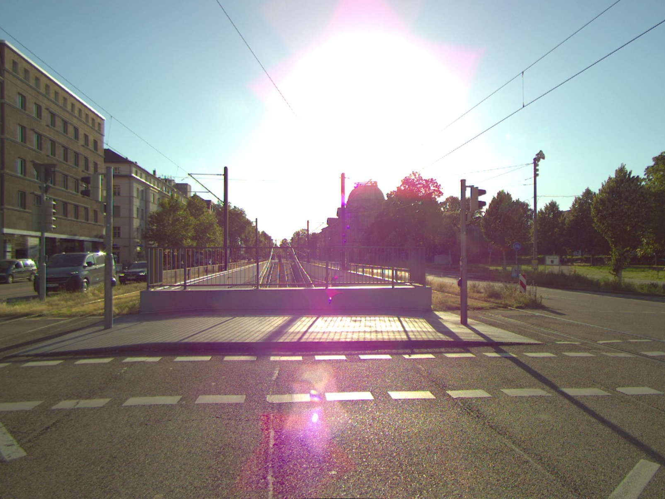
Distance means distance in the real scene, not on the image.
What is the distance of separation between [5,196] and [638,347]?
47.7 meters

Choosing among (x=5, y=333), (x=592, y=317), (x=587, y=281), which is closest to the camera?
(x=5, y=333)

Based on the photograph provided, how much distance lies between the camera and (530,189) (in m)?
43.4

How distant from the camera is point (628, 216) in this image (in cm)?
2476

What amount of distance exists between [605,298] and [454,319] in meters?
9.98

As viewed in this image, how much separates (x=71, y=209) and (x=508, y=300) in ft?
176

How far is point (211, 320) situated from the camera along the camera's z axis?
27.9ft

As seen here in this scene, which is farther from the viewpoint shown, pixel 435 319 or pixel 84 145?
pixel 84 145

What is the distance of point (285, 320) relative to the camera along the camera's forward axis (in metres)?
8.69

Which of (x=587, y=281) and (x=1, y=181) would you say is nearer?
(x=587, y=281)

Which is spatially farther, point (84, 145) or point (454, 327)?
point (84, 145)

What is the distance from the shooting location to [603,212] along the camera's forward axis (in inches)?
991

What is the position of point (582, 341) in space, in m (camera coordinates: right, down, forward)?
(4.70, 1.66, 7.57)

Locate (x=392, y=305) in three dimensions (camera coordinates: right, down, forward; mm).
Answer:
(1760, 1557, 11939)

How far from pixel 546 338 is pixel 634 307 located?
298 inches

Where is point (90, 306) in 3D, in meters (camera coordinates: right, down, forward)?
(-7.22, 1.64, 12.37)

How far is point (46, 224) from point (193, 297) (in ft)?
23.5

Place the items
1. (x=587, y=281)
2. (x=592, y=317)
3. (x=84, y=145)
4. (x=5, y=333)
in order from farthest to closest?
(x=84, y=145) → (x=587, y=281) → (x=592, y=317) → (x=5, y=333)

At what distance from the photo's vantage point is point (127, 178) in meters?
70.2

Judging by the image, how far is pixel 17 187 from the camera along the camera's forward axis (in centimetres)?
4068

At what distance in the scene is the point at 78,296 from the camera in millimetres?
15022

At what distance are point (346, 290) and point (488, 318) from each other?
12.8ft

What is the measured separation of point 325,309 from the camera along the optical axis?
1066cm
